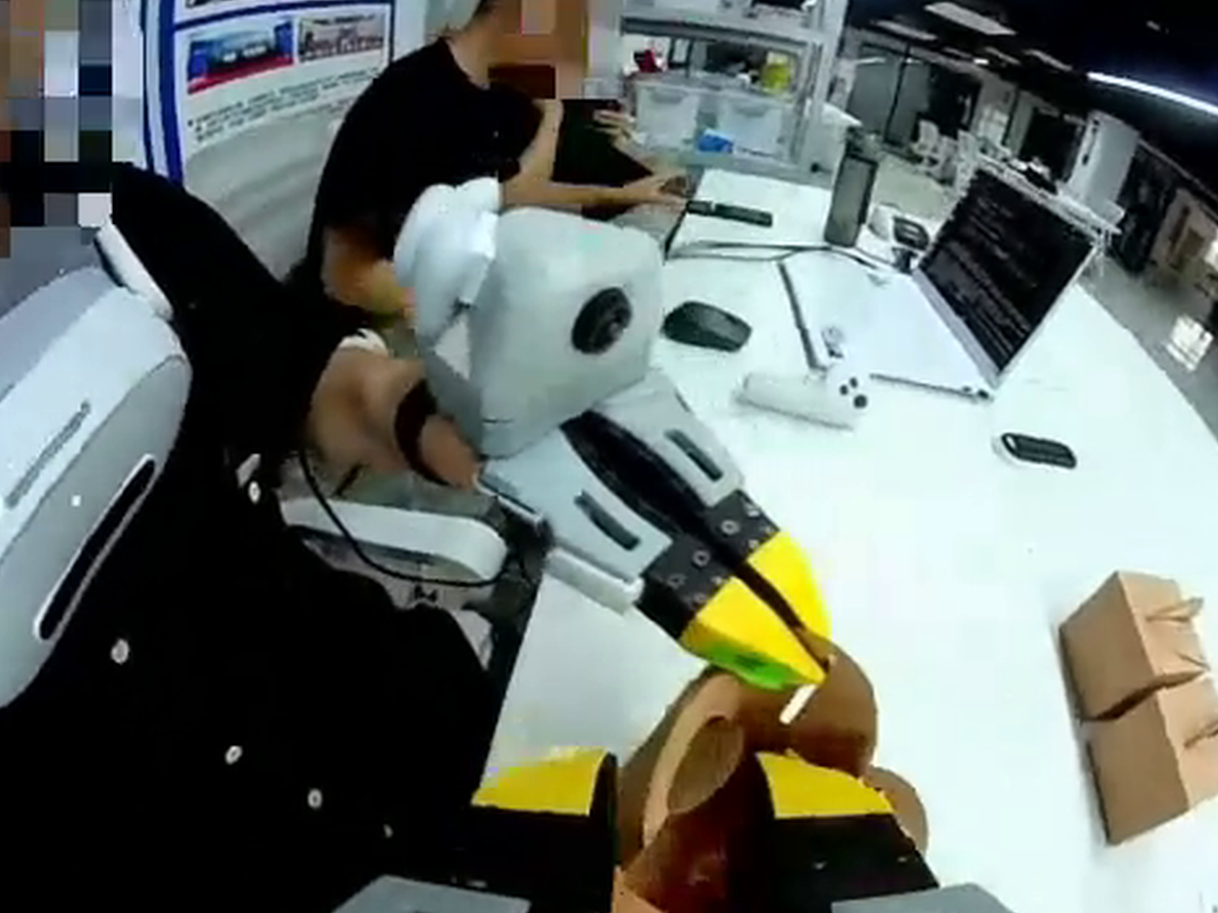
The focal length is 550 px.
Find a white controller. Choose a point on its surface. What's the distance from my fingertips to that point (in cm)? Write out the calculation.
Where the fingertips would meet: at (724, 724), depth ≈ 12.8 cm
White controller: at (830, 397), depth ≈ 51.2 cm
Forward = object depth − fingertip depth = 51.2 − 12.8 = 38.4 cm
Right of the fingertips ≈ 13.5 cm
Down from the fingertips ≈ -15.4 cm
Distance = √(forward² + right² + down²) = √(38.4² + 13.5² + (-15.4)²) = 43.5 cm
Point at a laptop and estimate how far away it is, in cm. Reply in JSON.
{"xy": [953, 324], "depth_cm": 70.6}
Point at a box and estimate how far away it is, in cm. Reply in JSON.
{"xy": [1130, 645], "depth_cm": 29.6}
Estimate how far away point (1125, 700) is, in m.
0.290
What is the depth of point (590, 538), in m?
0.173
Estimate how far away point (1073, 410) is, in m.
0.657
